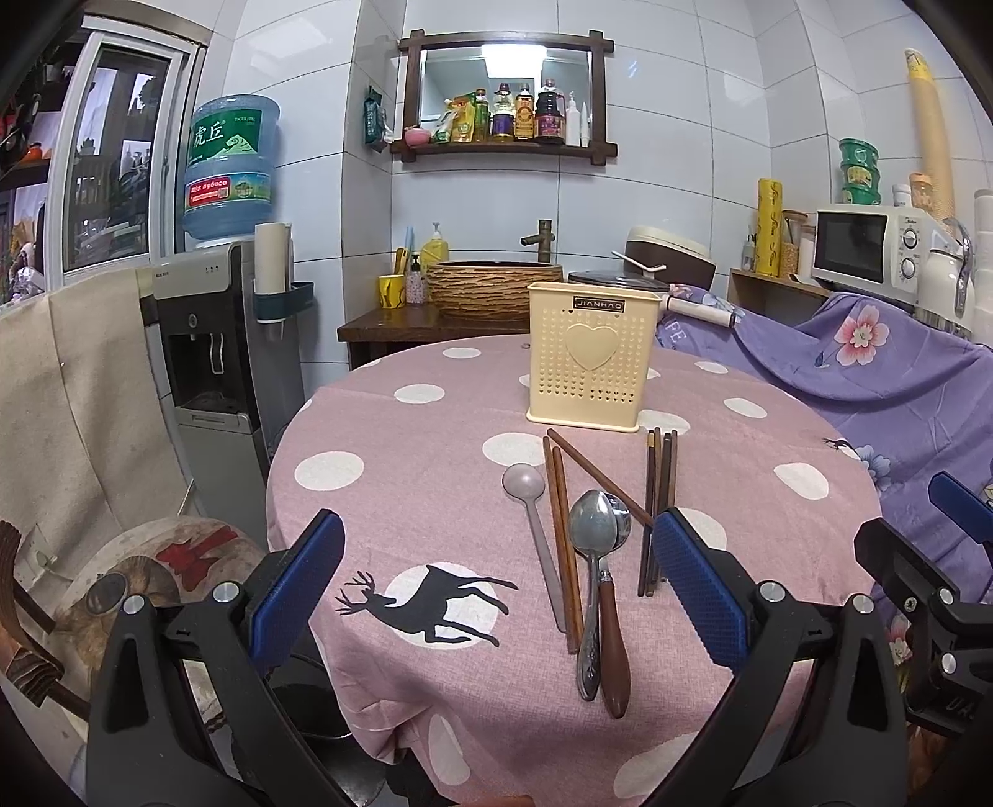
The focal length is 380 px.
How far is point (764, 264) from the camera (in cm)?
103.9
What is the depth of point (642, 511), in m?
0.28
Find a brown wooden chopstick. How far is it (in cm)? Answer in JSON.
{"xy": [566, 564], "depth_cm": 23.5}
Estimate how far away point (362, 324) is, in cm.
95.5
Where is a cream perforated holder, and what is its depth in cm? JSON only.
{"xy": [591, 334], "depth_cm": 38.7}
